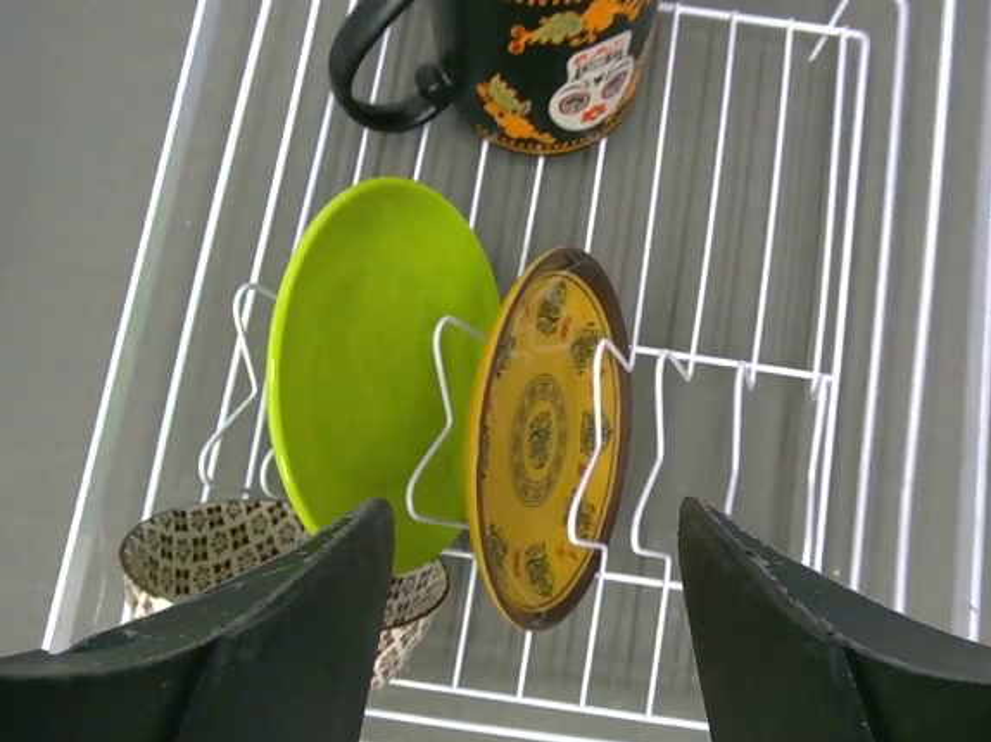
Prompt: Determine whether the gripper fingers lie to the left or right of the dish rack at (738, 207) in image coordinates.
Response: left

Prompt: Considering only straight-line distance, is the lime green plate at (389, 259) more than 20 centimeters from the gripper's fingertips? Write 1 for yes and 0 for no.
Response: 0

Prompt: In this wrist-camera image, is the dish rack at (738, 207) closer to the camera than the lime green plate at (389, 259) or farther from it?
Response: farther

